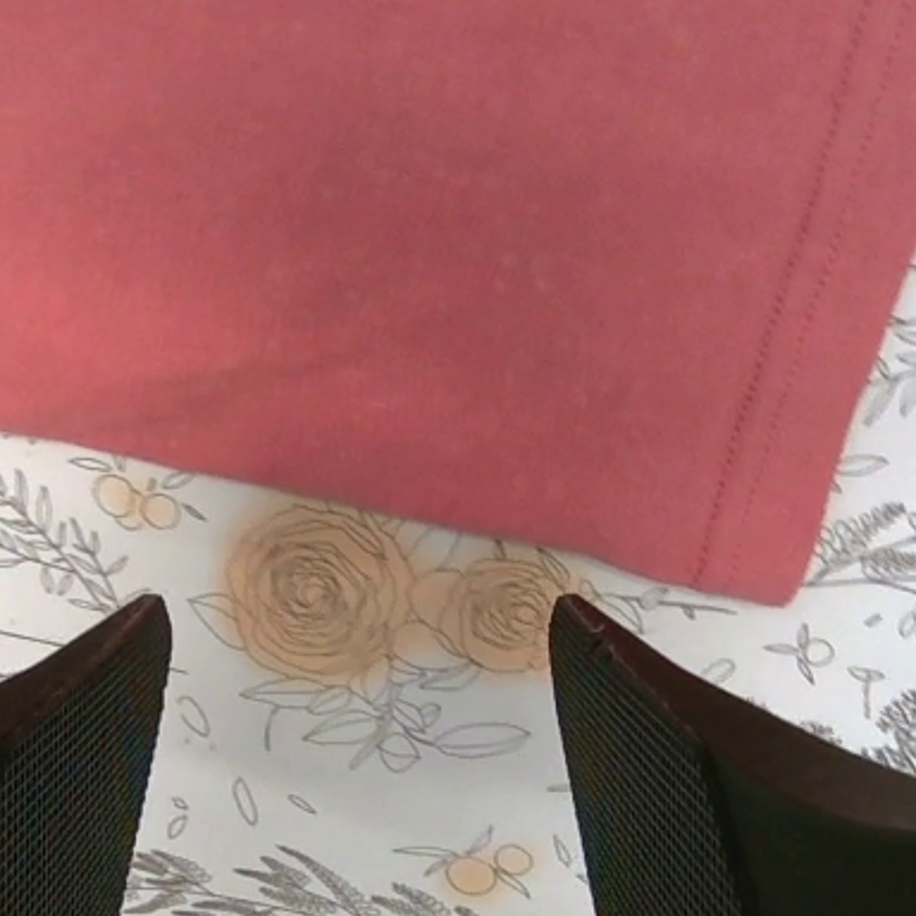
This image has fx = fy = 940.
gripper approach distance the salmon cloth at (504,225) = 6.9 cm.
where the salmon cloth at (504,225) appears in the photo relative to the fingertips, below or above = Above.
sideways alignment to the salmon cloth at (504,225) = Right by 2.7 cm.
